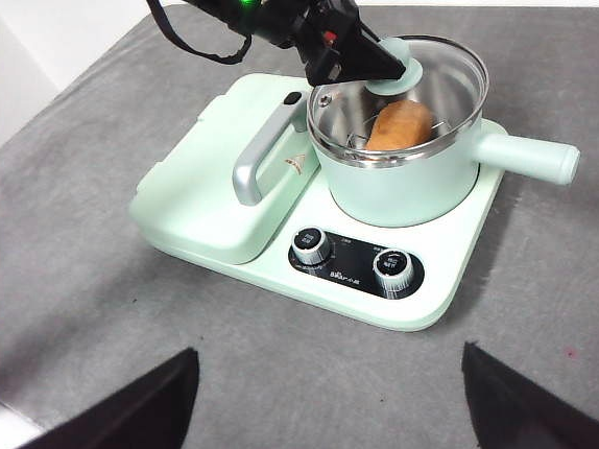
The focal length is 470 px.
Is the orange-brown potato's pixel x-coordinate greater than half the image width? Yes.
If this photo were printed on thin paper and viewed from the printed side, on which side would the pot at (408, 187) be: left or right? Right.
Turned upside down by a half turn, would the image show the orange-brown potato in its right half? No.
